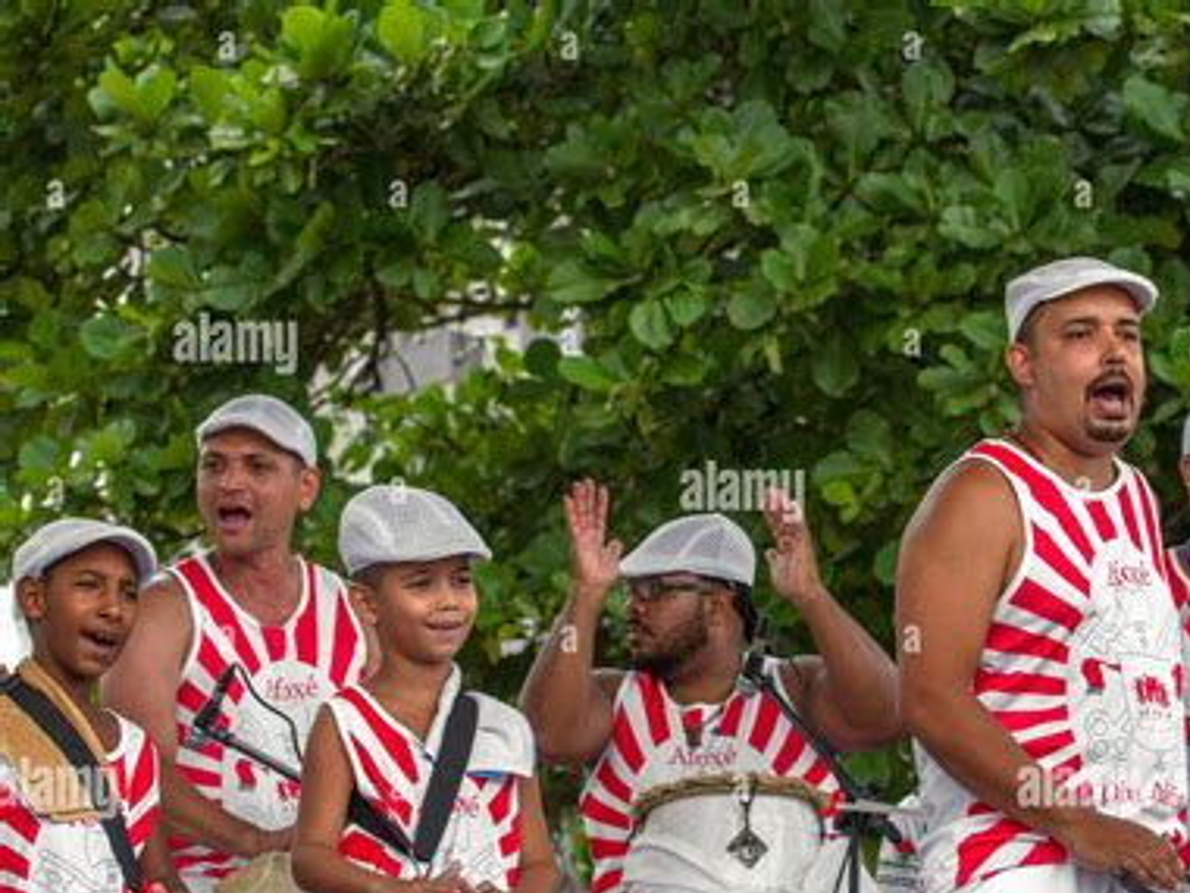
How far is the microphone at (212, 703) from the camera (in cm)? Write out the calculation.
Opposite edges: (227, 665), (218, 743)
Actual size parallel to the image plane ≈ 14.4 cm
Size in pixels = √((227 − 218)² + (743 − 665)²) = 79 px
Focal length ≈ 6110 px
Distance from the camera = focal length × actual size / size in pixels = 6110 × 14.4 / 79 = 1113.7 cm
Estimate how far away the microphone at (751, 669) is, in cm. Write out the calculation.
Opposite edges: (756, 637), (745, 694)
Actual size parallel to the image plane ≈ 10.4 cm
Size in pixels = √((756 − 745)² + (694 − 637)²) = 58 px
Distance from the camera = focal length × actual size / size in pixels = 6110 × 10.4 / 58 = 1095.6 cm
